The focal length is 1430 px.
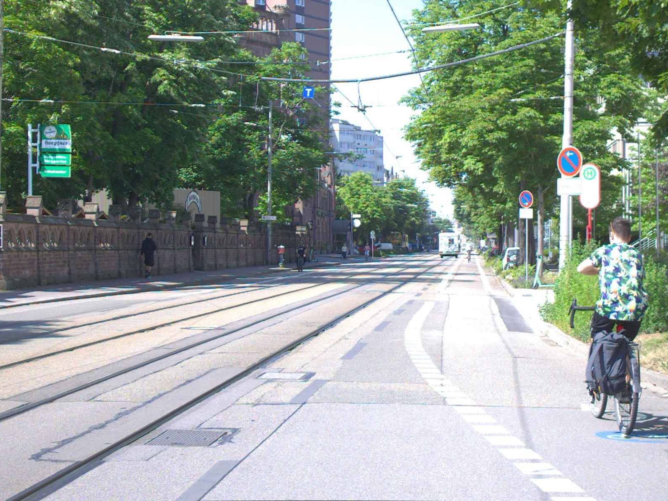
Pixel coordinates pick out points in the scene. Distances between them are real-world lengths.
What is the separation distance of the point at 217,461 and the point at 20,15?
1528 inches

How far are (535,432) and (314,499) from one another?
3573 millimetres

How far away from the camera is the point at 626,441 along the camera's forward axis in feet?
36.5

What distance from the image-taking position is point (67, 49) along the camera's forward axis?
47.3 m

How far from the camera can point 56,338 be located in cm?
2219

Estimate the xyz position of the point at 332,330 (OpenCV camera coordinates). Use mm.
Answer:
(-20, 1365, 24413)

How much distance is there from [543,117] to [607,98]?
5477 millimetres

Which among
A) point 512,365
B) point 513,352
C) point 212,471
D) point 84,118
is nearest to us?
point 212,471

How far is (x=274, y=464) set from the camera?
964cm

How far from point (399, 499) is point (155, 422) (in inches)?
166

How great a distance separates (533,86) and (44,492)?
43515 mm

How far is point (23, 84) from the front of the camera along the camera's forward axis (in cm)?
4631

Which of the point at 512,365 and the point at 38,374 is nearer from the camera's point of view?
the point at 38,374

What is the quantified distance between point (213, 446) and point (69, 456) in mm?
1185

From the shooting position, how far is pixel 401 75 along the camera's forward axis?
4270 cm

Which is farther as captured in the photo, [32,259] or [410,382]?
[32,259]

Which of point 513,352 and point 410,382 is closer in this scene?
point 410,382

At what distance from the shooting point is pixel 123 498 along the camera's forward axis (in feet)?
27.7

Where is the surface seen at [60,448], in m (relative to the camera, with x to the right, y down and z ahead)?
(-2.02, 1.46, 10.56)

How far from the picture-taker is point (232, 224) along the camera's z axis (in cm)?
7885

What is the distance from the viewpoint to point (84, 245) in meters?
49.0

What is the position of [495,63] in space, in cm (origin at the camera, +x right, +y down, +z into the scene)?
(572, -658, 5079)

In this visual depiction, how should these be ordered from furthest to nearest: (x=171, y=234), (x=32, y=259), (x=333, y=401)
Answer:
(x=171, y=234), (x=32, y=259), (x=333, y=401)
